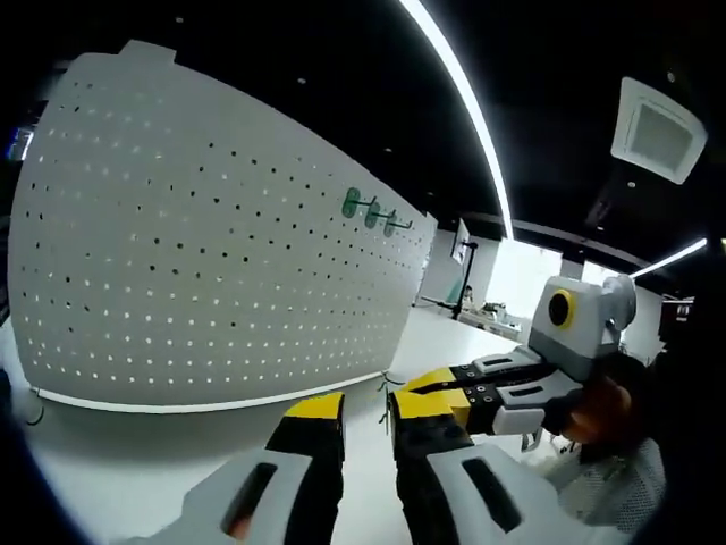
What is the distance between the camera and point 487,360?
166 millimetres

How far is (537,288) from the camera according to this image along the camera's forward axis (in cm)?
442.3

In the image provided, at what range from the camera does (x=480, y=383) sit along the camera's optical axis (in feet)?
0.478

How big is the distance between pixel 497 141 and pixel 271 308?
319.5 centimetres

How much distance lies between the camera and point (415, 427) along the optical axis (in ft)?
0.246

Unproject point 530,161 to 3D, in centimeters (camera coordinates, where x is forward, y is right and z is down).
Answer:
(237.0, 220.0, -157.7)

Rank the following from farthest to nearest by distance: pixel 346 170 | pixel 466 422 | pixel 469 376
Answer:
pixel 346 170, pixel 469 376, pixel 466 422

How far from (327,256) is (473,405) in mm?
263

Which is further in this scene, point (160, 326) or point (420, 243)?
point (420, 243)

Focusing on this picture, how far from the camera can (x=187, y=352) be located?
20.5 centimetres

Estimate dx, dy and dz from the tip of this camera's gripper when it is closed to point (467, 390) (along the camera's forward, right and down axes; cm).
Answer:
(0.6, 6.7, 1.8)

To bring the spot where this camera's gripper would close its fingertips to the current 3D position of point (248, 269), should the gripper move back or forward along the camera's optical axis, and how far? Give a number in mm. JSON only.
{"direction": "forward", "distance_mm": 122}

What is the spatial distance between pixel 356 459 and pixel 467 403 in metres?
0.215

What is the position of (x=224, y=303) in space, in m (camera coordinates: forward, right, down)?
(0.231, -0.156, 0.026)

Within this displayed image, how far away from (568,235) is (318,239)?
18.455 ft

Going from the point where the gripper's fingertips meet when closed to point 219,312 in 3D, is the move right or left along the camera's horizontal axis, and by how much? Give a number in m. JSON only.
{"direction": "left", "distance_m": 0.158}

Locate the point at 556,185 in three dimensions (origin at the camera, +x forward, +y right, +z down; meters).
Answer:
(2.552, 2.860, -1.413)

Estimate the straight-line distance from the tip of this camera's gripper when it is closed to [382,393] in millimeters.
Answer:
375

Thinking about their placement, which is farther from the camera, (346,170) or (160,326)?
(346,170)

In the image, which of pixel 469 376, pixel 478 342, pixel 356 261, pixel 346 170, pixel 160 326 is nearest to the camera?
pixel 469 376

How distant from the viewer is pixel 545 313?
0.479 feet

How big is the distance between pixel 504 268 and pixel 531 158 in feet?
10.327

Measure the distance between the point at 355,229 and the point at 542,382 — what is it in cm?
30.8

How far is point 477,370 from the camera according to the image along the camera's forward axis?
0.509 ft

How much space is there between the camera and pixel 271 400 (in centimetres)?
31.5

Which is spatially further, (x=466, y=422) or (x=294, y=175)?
(x=294, y=175)

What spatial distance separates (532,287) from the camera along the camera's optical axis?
4.487 metres
